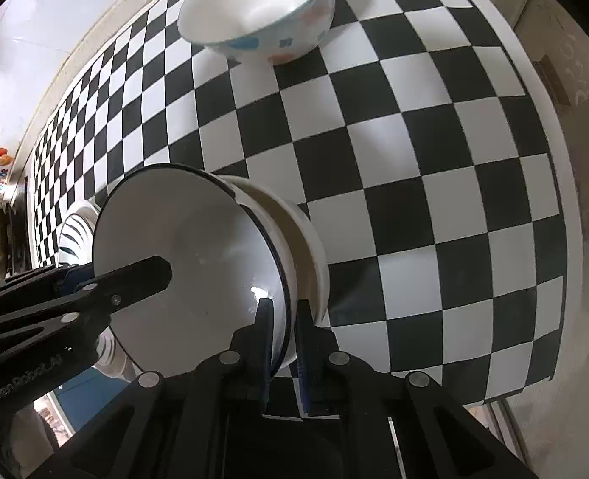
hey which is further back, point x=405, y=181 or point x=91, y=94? Point x=91, y=94.
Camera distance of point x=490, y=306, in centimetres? 14.4 centimetres.
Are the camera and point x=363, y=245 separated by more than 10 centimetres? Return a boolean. True
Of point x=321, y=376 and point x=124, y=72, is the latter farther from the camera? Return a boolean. True
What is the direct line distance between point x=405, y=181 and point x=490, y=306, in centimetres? 10.9 centimetres.
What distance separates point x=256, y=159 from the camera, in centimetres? 19.7 centimetres.
